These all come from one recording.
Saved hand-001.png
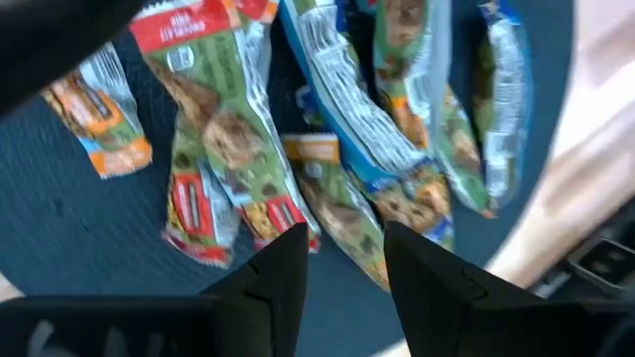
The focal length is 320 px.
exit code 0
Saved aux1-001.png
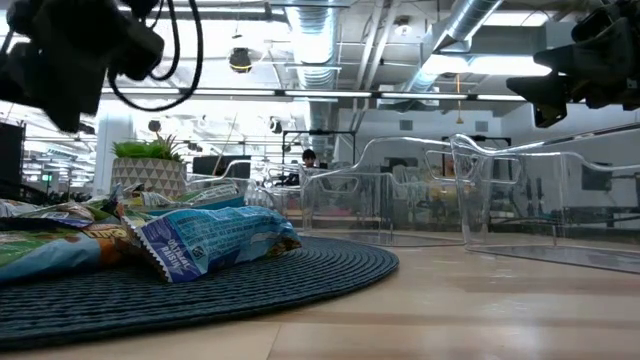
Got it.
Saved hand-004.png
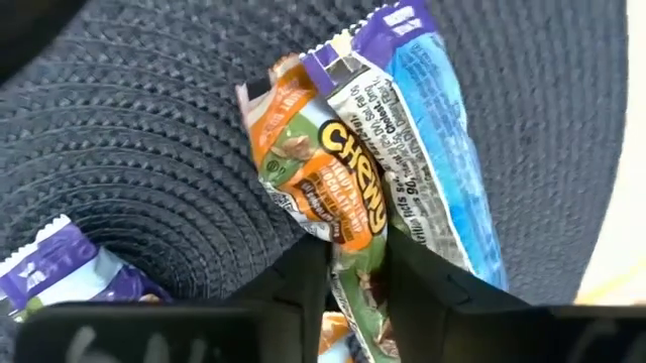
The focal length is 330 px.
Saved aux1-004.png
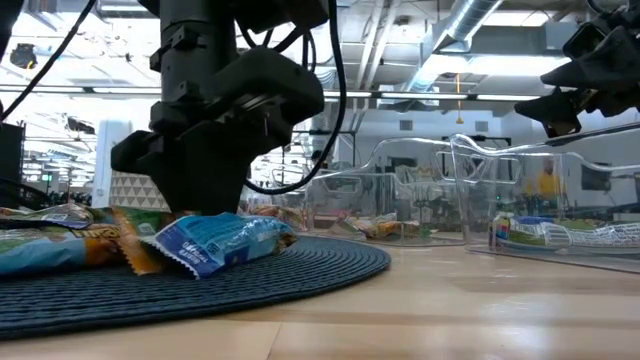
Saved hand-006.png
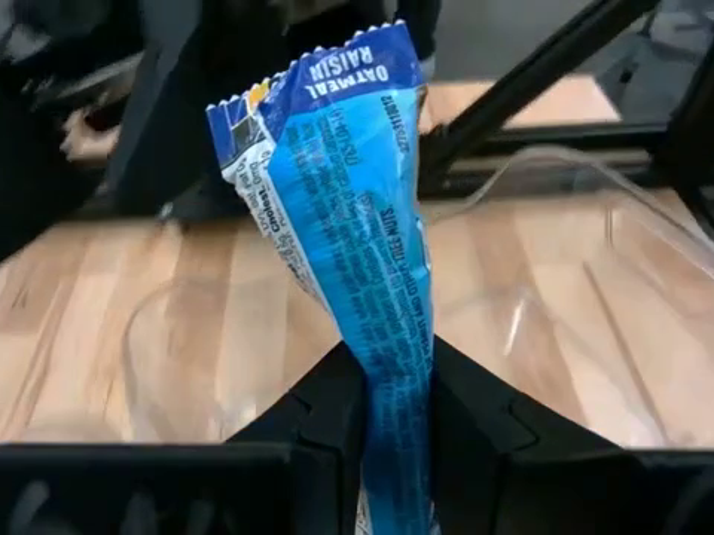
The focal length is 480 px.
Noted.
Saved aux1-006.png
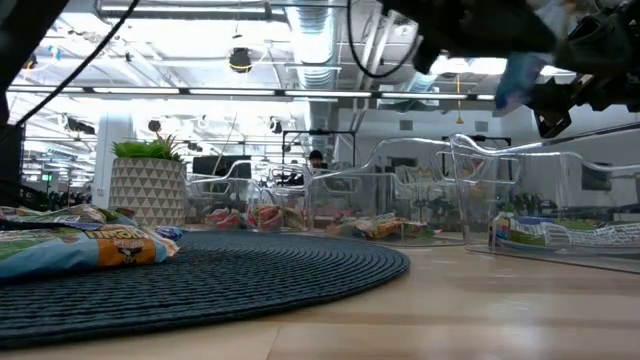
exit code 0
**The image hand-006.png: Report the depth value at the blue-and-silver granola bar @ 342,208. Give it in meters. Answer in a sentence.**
The distance between the lens and the blue-and-silver granola bar @ 342,208 is 0.079 meters.

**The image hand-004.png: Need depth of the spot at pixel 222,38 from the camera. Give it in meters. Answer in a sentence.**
Measured from the camera, the spot at pixel 222,38 is 0.091 meters away.

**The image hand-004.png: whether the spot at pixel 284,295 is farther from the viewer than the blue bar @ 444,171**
no

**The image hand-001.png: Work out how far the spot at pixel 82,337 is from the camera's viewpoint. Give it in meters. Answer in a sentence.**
Measured from the camera, the spot at pixel 82,337 is 0.035 meters away.

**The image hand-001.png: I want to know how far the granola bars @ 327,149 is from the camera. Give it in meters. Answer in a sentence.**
From where the picture was taken, the granola bars @ 327,149 is about 0.164 meters away.

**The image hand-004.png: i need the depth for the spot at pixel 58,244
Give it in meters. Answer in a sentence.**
From where the picture was taken, the spot at pixel 58,244 is about 0.091 meters away.

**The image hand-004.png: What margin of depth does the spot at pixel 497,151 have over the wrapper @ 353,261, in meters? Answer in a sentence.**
Measured from the camera, the spot at pixel 497,151 sits behind the wrapper @ 353,261 by 0.026 meters.

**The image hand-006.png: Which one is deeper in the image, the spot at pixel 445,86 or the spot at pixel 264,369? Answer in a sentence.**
When the spot at pixel 264,369 and the spot at pixel 445,86 are compared by camera distance, the farther is the spot at pixel 445,86.

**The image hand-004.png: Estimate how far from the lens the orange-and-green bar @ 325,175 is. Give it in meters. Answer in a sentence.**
In camera coordinates, the orange-and-green bar @ 325,175 has a depth of 0.086 meters.

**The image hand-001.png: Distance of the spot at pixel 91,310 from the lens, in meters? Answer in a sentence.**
The z-distance from the camera to the spot at pixel 91,310 is 0.035 meters.

